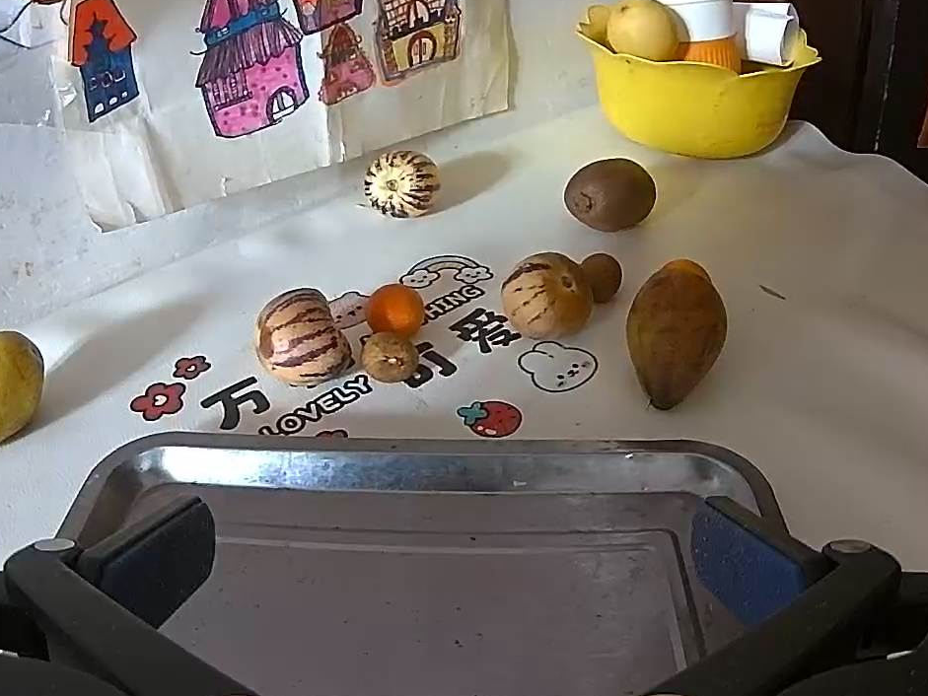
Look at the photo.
Can you tell how far the yellow bowl is from the camera?
53.4 cm
Can you tell how far the white cloth is from the camera?
44.9 cm
Can you tell how far the small orange is from the camera?
40.6 cm
Can you tell how far the whole metal tray is from the camera?
32.6 cm
Can you tell how far the brown-green mango is from the camera?
35.0 cm
Can you tell how far the kiwi is from the camera?
48.2 cm
